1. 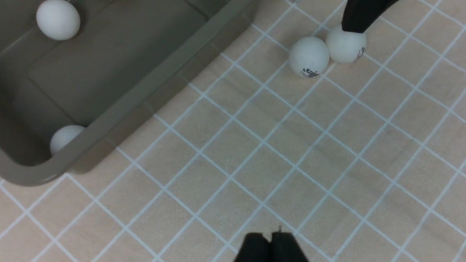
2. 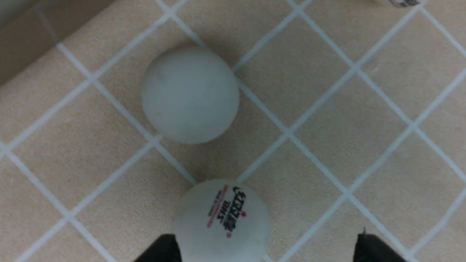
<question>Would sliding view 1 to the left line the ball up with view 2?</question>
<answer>yes</answer>
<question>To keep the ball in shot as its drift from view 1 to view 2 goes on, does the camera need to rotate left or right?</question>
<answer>left</answer>
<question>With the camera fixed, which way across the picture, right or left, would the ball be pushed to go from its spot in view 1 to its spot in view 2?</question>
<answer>left</answer>
